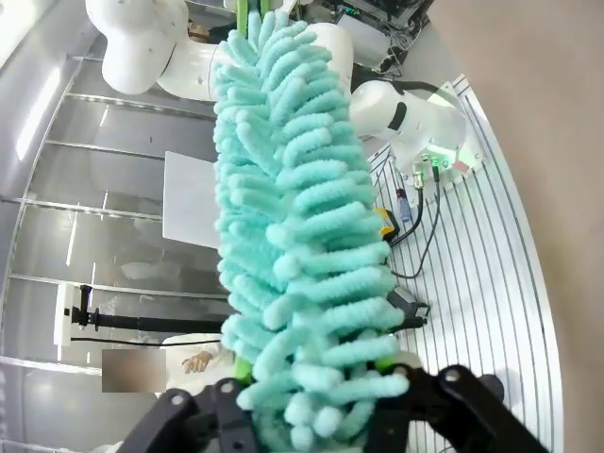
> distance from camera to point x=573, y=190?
13.3 inches
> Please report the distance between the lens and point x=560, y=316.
13.4 inches
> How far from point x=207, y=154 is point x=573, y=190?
131.7 inches
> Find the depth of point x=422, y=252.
30.6 inches
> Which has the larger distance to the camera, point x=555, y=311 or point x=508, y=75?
Point x=508, y=75
